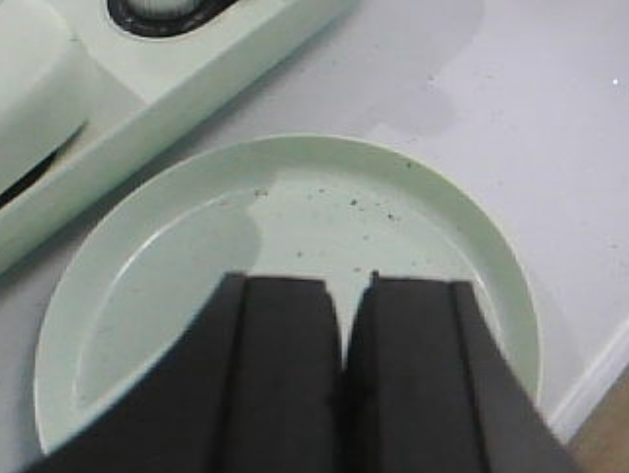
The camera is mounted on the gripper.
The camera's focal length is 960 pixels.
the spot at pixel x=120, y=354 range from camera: 15 inches
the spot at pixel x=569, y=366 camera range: 15 inches
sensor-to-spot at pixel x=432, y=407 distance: 4 inches
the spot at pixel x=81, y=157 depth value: 14 inches
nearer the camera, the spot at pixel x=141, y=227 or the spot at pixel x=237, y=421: The spot at pixel x=237, y=421
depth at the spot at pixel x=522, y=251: 16 inches
